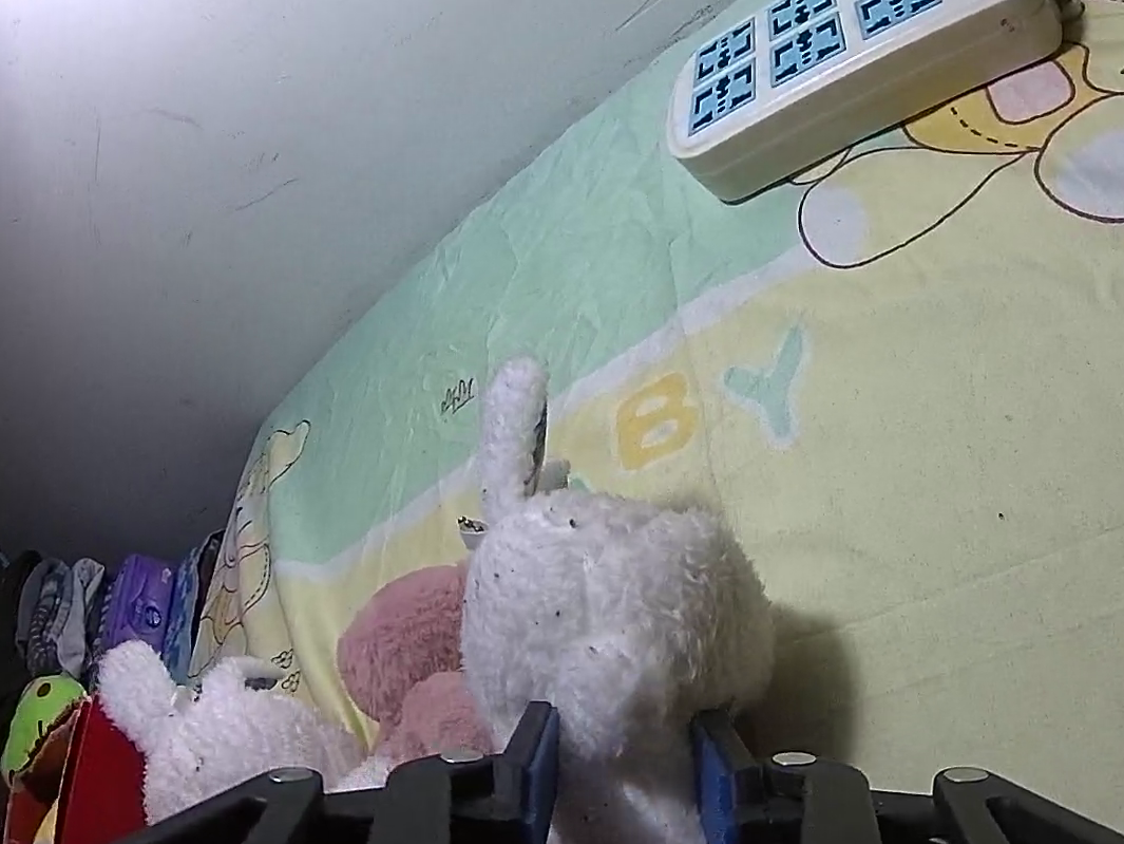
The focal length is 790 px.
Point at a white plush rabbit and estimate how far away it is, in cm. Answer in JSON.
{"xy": [615, 626], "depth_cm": 13.6}
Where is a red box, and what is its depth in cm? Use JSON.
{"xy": [88, 785], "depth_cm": 22.5}
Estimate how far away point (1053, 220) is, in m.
0.19
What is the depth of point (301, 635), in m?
0.40
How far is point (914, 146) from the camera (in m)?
0.24
